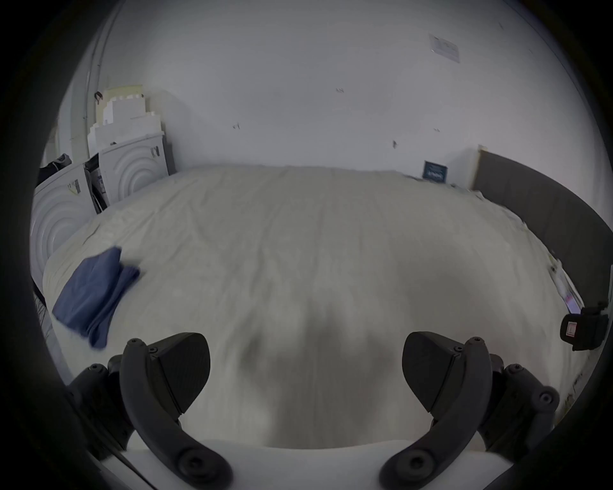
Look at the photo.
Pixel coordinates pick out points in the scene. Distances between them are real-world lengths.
The distance separating point (403, 112) and point (355, 316) is roughly 113.3 centimeters.
The distance separating point (409, 321) and point (287, 364) is roughly 15.8 centimeters.
The distance separating point (207, 151) and point (304, 170) is roughly 79.3 centimeters.
Point (409, 321) sits 19.6 centimeters from the camera.
